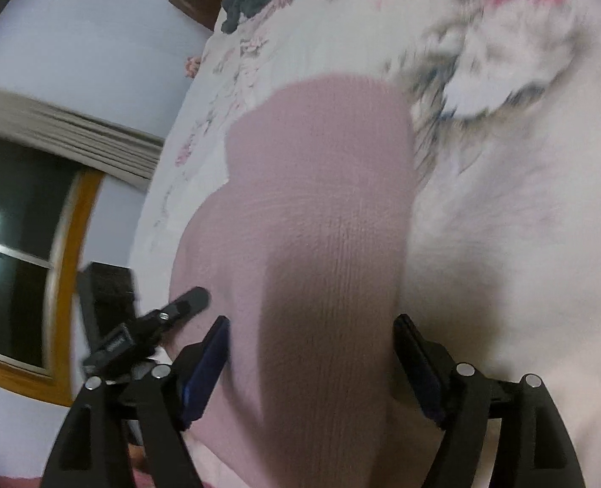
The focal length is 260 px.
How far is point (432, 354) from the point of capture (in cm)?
8.4

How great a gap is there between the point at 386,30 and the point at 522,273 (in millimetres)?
307

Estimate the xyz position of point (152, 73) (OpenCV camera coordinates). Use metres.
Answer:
(-1.102, -1.244, 1.366)

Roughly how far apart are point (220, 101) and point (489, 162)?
774 millimetres

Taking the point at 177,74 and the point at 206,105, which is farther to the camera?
the point at 177,74

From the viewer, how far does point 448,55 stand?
0.146 metres

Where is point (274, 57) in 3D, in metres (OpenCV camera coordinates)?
(-0.068, -0.448, 0.505)

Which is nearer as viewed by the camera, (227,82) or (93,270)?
(93,270)

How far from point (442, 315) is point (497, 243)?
4.8 cm

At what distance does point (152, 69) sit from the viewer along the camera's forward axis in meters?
1.358

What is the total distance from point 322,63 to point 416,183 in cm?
28.1

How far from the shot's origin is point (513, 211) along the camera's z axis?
98 mm

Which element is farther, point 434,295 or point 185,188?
point 185,188

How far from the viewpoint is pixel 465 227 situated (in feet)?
0.382

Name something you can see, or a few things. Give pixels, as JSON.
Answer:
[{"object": "garment", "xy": [320, 215]}]

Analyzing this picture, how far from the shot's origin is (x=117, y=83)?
1.187 m

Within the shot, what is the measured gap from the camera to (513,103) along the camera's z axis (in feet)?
0.324

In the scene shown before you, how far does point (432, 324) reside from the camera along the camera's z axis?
0.397 ft
